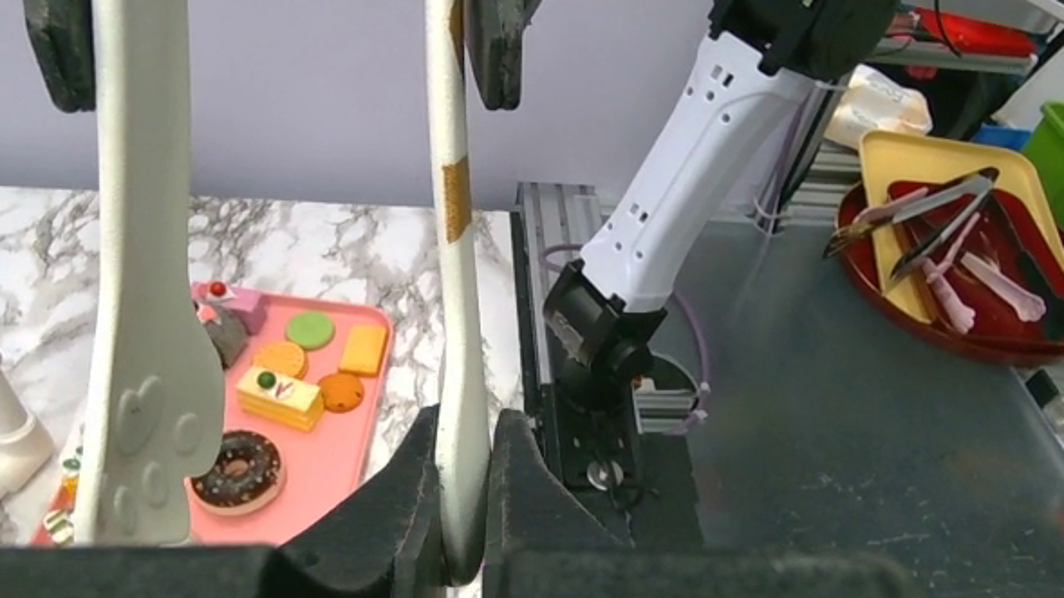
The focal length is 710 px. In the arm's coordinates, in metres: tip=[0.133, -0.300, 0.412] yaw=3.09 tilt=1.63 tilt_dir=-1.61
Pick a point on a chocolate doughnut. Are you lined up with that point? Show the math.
Chocolate doughnut: pixel (242, 481)
Spot straight below the gripper: (476, 425)
Gap right in the image ≈ -0.167 m
Gap up in the image ≈ 0.199 m (measured parallel to the ground, though from here the point appears below the landing spot)
Image right, in the arm's axes = (cos(yaw), sin(yaw)) = (cos(3.09), sin(3.09)) = (-0.999, 0.052)
Image up, in the arm's axes = (-sin(yaw), cos(yaw)) = (-0.052, -0.999)
Move = gap right * image right + gap up * image up = -0.167 * (-0.999, 0.052) + 0.199 * (-0.052, -0.999) = (0.156, -0.207) m
Goal = tip + move = (0.133, -0.300) + (0.156, -0.207) = (0.289, -0.507) m
Length of the move = sqrt(0.156^2 + (-0.207)^2) = 0.259 m
Lined up (within 0.02 m)? 0.259 >= 0.02, so no
